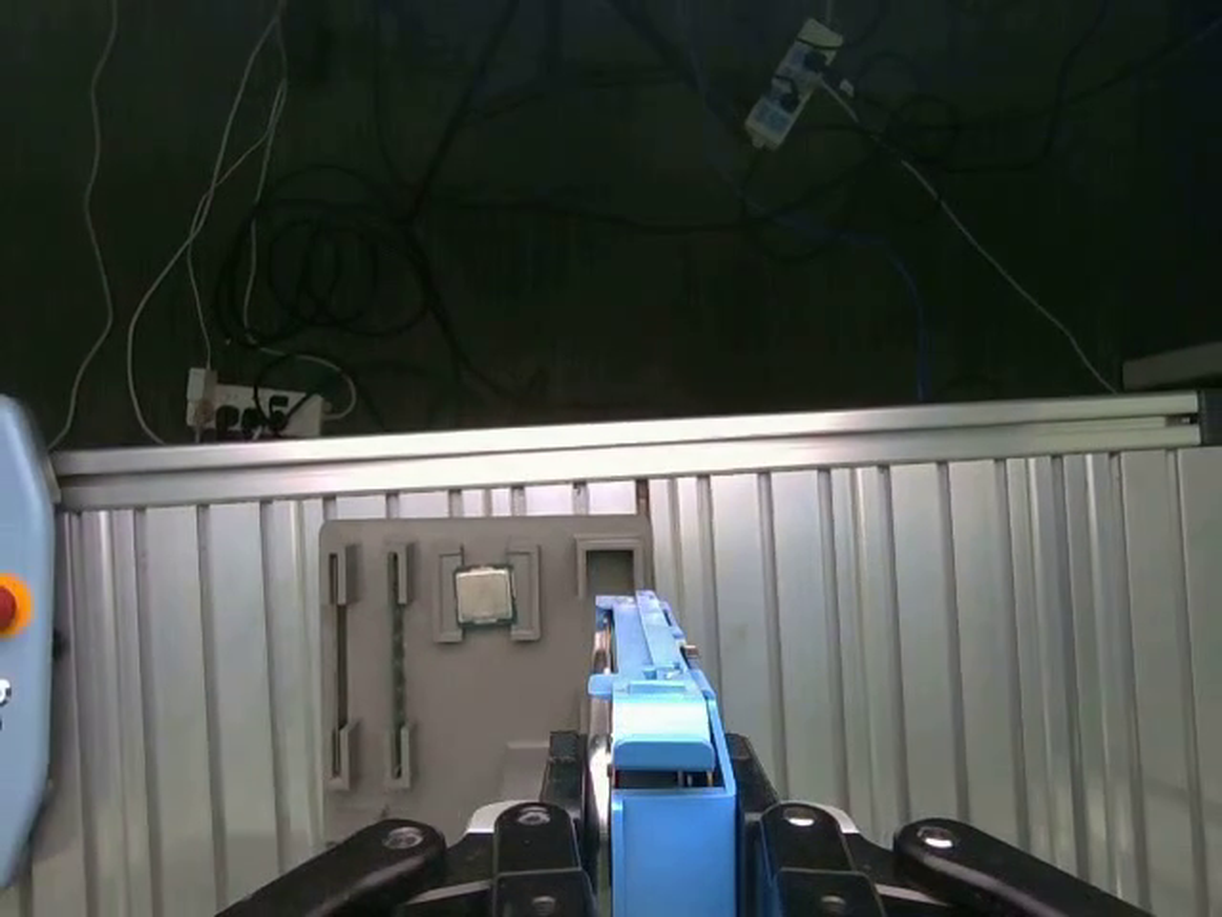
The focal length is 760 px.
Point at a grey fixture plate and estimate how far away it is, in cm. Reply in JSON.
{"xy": [411, 660], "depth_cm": 46.9}
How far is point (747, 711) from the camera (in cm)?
48.6
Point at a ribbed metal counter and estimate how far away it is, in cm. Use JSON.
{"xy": [955, 631], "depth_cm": 49.5}
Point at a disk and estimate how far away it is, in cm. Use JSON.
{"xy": [644, 660], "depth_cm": 17.0}
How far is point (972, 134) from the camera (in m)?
1.349
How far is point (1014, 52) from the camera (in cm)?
135.1
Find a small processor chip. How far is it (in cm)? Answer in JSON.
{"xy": [485, 598], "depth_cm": 46.1}
